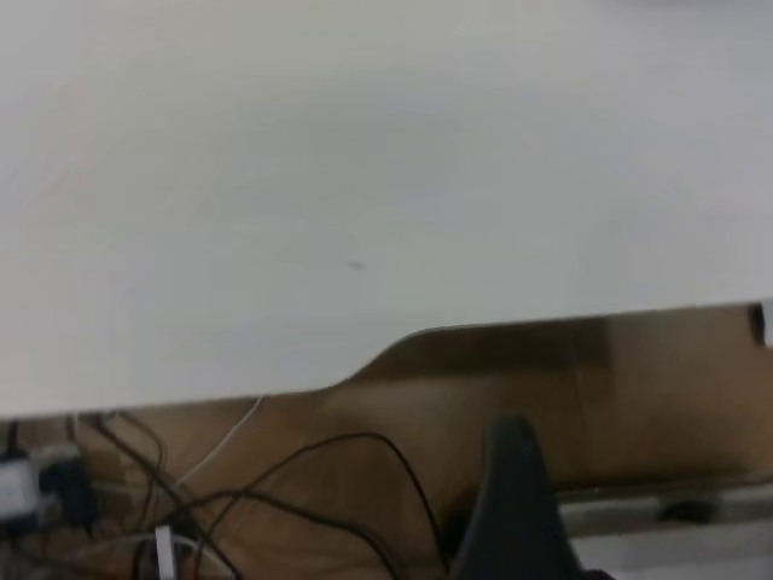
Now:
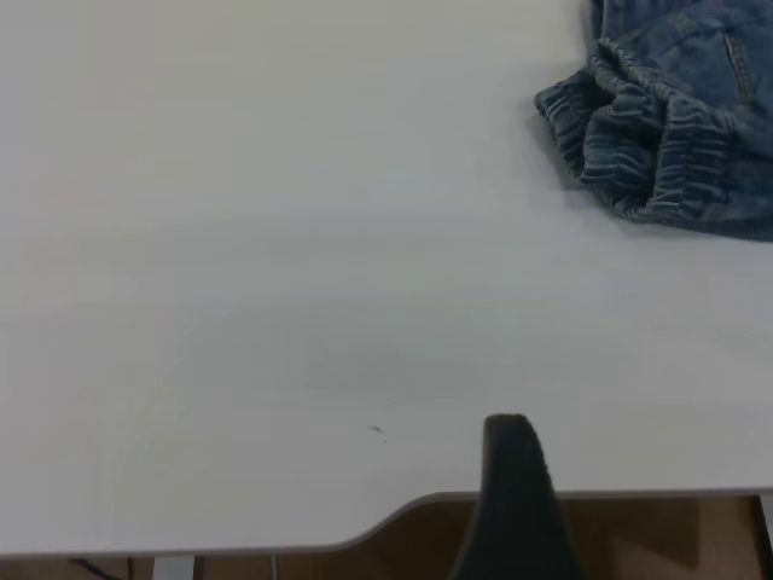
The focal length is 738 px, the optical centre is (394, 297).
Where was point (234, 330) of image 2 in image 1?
[172, 180]
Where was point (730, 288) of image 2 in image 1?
[730, 62]
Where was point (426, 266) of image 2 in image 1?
[380, 75]
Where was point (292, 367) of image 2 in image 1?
[245, 217]
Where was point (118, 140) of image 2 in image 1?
out of view
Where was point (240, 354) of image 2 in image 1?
[184, 208]
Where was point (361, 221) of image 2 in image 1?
[296, 26]
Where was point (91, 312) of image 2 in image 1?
[6, 176]
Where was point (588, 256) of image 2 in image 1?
[567, 40]
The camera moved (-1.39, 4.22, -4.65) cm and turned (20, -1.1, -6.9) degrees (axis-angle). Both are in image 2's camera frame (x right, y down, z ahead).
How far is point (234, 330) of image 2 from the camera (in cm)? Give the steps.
Same point in image 1: (172, 180)
Lens distortion: small
Corrected for the turn = (172, 180) rotated by (-20, 1.1, 6.9) degrees = (187, 414)
Parallax in y = 414 - 330 = 84 px
Pixels from centre = 414 - 297 = 117 px
Depth = (focal length * move down - pixels from centre * move ahead) / parallax = (738 * 4.22 - 117 * (-4.65)) / 84 = (3114.36 - (-544.05)) / 84 = 3658.41 / 84 = 43.6 cm
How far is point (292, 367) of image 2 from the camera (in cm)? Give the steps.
Same point in image 1: (245, 217)
Lens distortion: small
Corrected for the turn = (245, 217) rotated by (-20, 1.1, 6.9) degrees = (252, 461)
Parallax in y = 461 - 367 = 94 px
Pixels from centre = 461 - 297 = 164 px
Depth = (focal length * move down - pixels from centre * move ahead) / parallax = (738 * 4.22 - 164 * (-4.65)) / 94 = (3114.36 - (-762.6)) / 94 = 3876.96 / 94 = 41.2 cm
